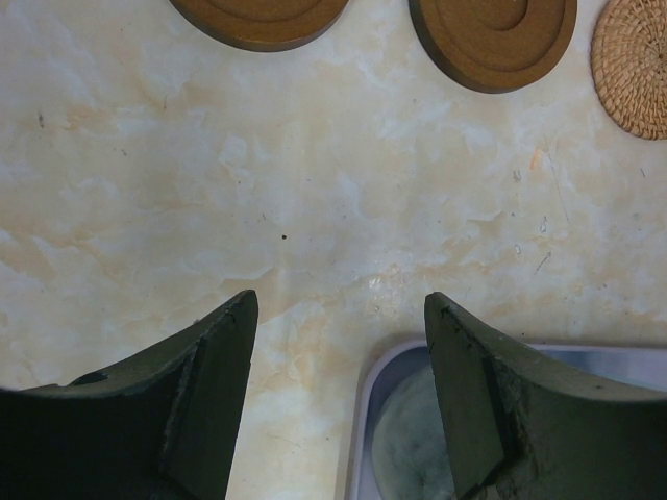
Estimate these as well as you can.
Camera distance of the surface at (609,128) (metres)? 0.276 metres.
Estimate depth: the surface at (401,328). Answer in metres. 0.245 metres.
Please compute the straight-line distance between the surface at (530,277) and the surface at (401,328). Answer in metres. 0.096 metres.
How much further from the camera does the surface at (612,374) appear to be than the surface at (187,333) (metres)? 0.183 metres.
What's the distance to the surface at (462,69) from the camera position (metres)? 0.234 metres.
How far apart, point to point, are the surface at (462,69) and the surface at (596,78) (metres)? 0.104 metres.
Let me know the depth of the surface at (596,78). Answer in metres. 0.266 metres.
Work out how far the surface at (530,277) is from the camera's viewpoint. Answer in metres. 0.267 metres.
